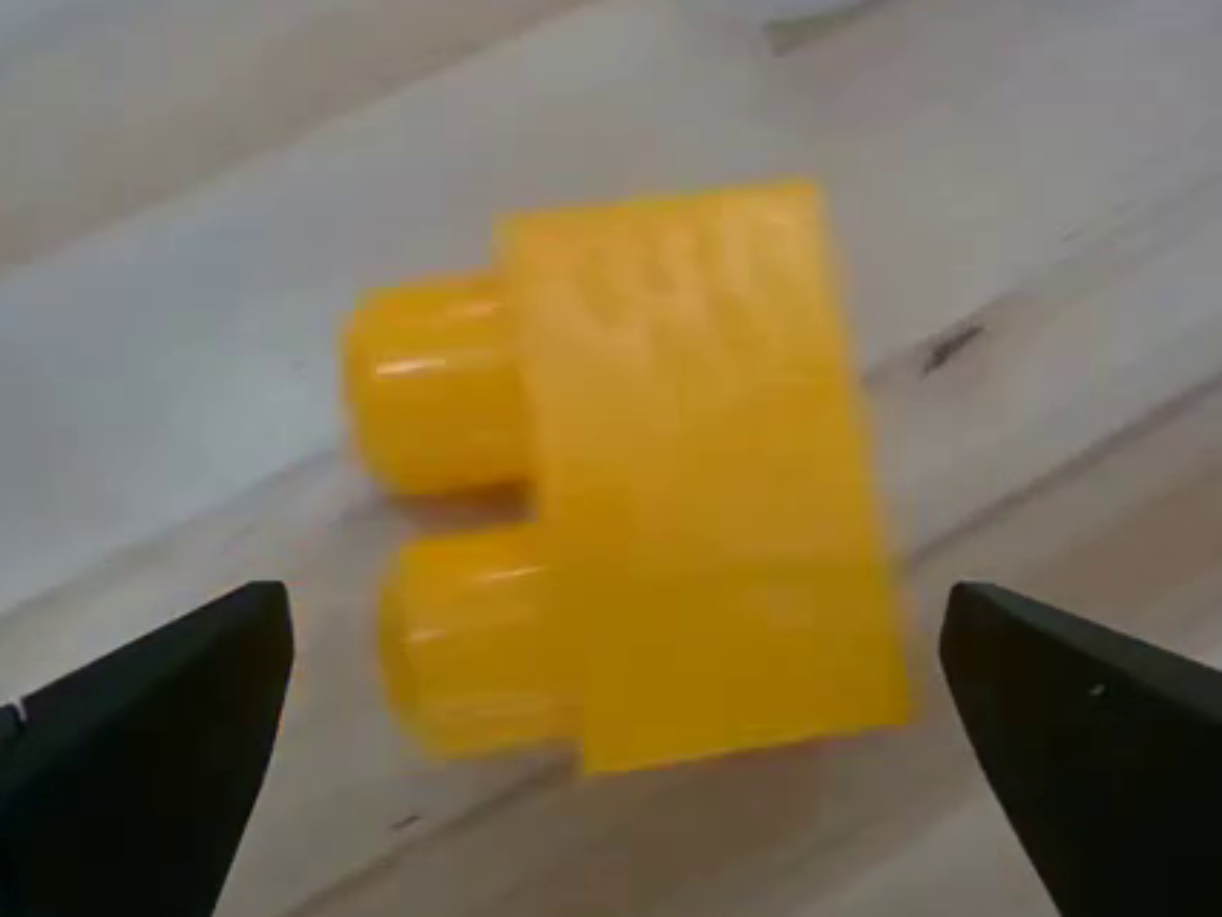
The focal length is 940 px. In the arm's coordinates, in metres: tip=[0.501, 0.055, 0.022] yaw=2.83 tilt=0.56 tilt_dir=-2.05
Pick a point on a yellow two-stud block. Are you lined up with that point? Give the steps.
Yellow two-stud block: pixel (662, 628)
Going straight down, the gripper lands at: (629, 631)
Error right in the picture ≈ 0.002 m
Error up in the picture ≈ 0.001 m
Picture right, in the arm's axes = (cos(yaw), sin(yaw)) = (cos(2.83), sin(2.83)) = (-0.952, 0.307)
Picture up, in the arm's axes = (-sin(yaw), cos(yaw)) = (-0.307, -0.952)
Move = error right × picture right + error up × picture up = 0.002 × (-0.952, 0.307) + 0.001 × (-0.307, -0.952) = (-0.002, 0.000) m
New position = tip + move = (0.501, 0.055) + (-0.002, 0.000) = (0.499, 0.055) m
Distance to move = √((-0.002)² + 0.000²) = 0.002 m
Lined up (within 0.02 m)? 0.002 < 0.02, so yes
